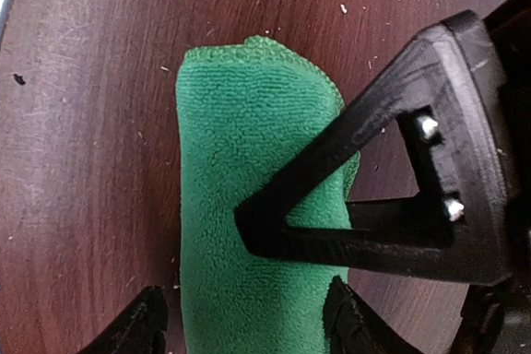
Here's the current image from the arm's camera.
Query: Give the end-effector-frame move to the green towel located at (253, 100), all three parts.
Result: Right by 0.2 cm, up by 6.0 cm, forward by 2.4 cm
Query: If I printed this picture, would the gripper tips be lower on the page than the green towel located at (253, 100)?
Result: Yes
